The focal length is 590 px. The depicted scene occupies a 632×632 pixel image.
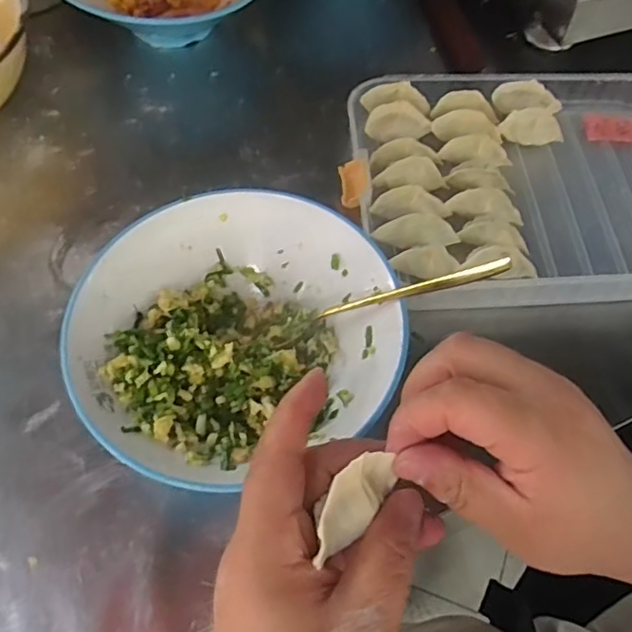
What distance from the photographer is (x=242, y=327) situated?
0.416 metres

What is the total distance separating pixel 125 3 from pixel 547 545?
58.5cm

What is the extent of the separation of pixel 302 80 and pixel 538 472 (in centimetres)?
47.1

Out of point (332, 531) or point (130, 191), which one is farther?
point (130, 191)

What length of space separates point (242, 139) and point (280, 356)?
24.1 cm

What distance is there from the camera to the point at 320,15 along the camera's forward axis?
0.640 meters

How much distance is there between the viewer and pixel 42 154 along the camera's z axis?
1.714 feet

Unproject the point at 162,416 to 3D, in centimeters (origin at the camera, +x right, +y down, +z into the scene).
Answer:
(-8.4, 5.7, 34.2)

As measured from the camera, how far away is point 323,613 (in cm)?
22.0

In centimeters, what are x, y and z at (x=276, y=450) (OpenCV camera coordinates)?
(-1.4, 5.5, 24.2)

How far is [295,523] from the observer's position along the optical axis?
232mm

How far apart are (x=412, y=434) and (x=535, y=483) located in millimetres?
53

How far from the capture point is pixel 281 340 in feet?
1.304

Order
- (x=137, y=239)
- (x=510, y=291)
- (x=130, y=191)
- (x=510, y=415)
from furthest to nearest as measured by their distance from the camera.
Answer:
(x=130, y=191) → (x=510, y=291) → (x=137, y=239) → (x=510, y=415)

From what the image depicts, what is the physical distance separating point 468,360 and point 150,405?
190 millimetres

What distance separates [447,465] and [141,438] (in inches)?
6.90

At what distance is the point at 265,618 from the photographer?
215 mm

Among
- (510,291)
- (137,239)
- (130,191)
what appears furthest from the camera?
(130,191)

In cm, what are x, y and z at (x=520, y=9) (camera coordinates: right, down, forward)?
(21.9, -32.4, 59.8)

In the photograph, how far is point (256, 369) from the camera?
37.0 cm

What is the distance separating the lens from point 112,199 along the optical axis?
49.0 cm

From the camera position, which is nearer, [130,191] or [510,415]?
[510,415]
